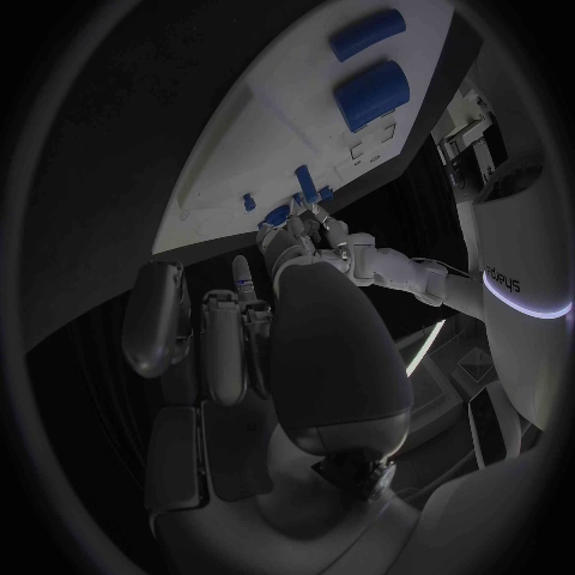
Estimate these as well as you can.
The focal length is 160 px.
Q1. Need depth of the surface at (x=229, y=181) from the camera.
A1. ~13.1 centimeters

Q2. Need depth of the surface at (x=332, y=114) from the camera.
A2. ~12.3 centimeters

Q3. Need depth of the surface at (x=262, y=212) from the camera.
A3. ~28.7 centimeters

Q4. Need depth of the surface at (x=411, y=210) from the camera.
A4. ~98.2 centimeters

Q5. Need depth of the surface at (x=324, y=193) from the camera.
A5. ~30.2 centimeters

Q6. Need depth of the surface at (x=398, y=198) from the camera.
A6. ~100.6 centimeters

